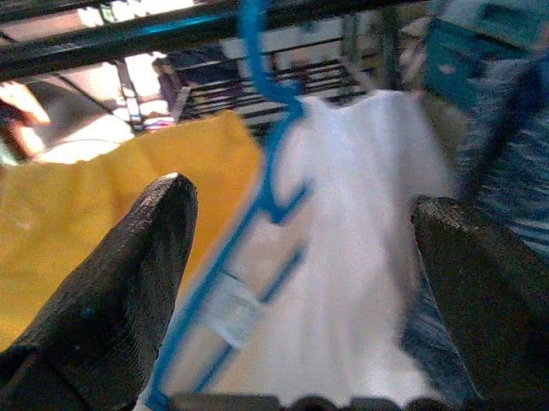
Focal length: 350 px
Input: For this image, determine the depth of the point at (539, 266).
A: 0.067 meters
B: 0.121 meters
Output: A
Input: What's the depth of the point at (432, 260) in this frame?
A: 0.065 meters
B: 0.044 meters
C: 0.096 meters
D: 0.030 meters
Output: C
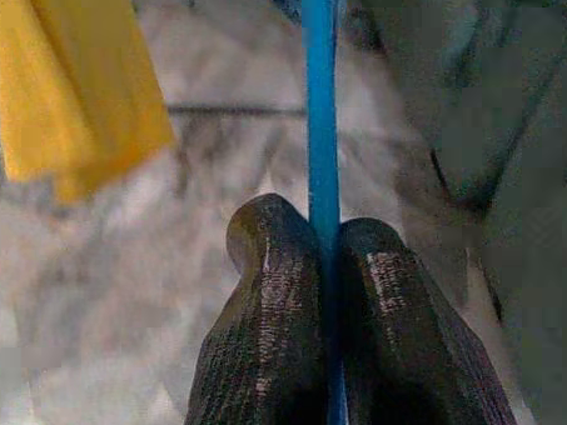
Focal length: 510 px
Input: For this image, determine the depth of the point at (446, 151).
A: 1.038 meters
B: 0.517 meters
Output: A
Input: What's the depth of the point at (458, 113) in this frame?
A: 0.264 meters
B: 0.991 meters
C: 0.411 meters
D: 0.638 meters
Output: B
